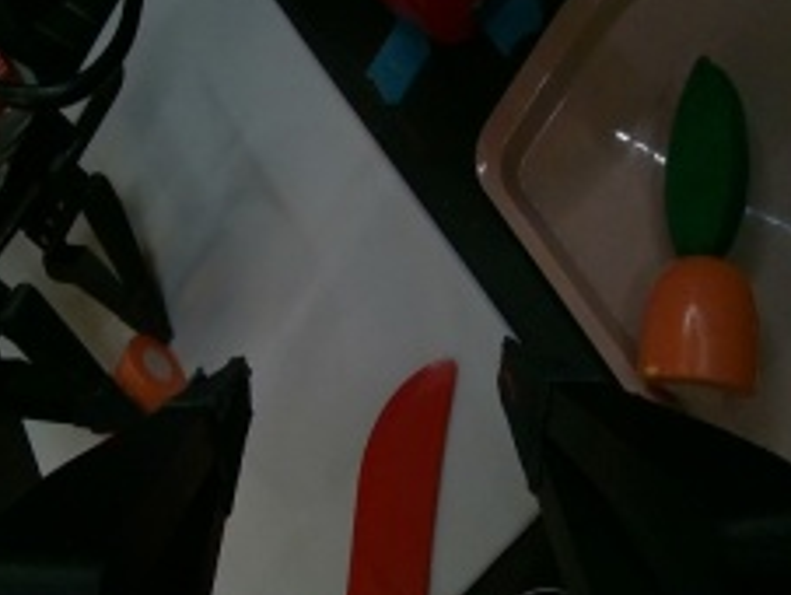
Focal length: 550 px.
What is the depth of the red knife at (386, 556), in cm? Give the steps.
Physical size ≈ 4.1 cm
Edges: (353, 553), (429, 562)
Size in pixels = √((429 - 353)² + (562 - 553)²) = 77 px
Distance = focal length × physical size / size in pixels = 550 × 4.1 / 77 = 29.3 cm
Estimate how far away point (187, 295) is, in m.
0.375
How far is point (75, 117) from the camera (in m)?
0.455
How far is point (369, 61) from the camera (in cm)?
33.2
